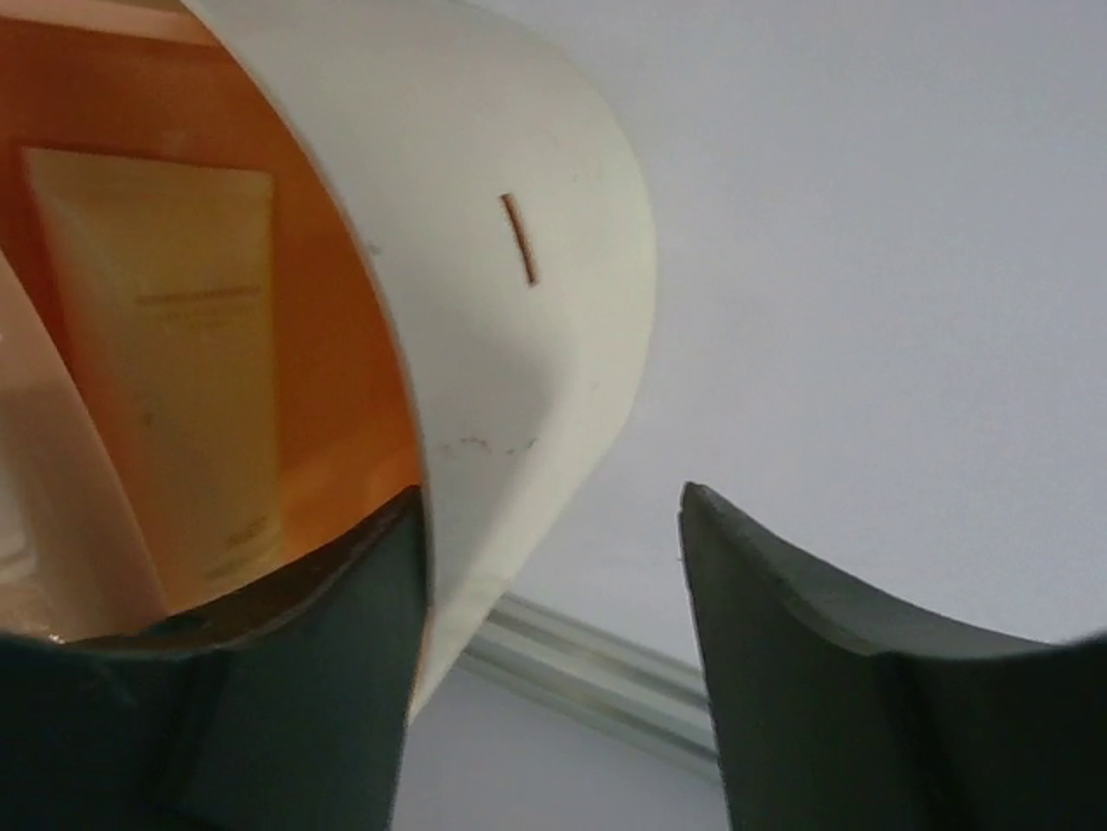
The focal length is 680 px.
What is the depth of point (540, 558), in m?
0.339
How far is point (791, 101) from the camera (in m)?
0.209
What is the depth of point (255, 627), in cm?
7.3
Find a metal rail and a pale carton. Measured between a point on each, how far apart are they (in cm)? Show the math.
Metal rail: at (606, 677), depth: about 32.9 cm
Pale carton: at (165, 364), depth: about 15.2 cm
Difference in the image plane: about 17.8 cm
Depth difference = 32.9 - 15.2 = 17.7 cm
Distance = sqrt(difference in the image plane^2 + depth difference^2) = sqrt(17.8^2 + 17.7^2) = 25.1 cm
